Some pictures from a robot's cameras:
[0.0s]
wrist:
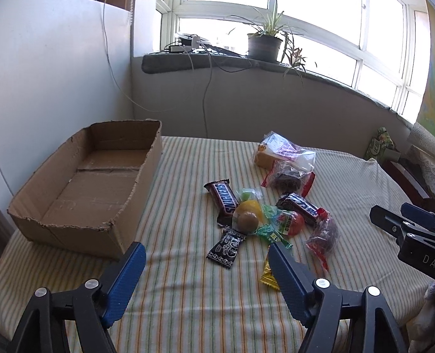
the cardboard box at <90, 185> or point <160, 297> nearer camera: Point <160, 297>
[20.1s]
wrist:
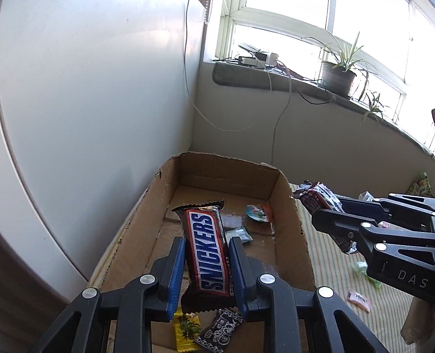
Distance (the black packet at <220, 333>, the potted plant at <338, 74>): 794 mm
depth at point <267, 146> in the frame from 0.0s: 351 mm
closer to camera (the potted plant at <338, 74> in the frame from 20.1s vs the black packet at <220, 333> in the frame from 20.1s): The black packet
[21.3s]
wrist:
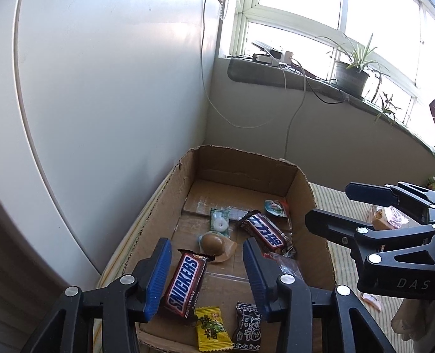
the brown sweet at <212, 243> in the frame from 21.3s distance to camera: 204 mm
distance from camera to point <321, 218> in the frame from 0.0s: 234 mm
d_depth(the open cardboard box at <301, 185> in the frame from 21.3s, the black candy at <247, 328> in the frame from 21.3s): 131 mm
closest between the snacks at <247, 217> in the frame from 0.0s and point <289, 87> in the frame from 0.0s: The snacks at <247, 217> in the frame from 0.0s
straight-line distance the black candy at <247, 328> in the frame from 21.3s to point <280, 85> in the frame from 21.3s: 651 mm
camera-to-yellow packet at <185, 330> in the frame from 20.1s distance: 130 mm
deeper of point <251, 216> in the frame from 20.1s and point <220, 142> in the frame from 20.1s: Point <220, 142> in the frame from 20.1s
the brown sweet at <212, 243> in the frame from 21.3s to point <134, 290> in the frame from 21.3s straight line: 144 mm
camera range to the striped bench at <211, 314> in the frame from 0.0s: 145 mm
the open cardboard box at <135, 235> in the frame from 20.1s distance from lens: 170 mm
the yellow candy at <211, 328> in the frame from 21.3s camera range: 127 mm
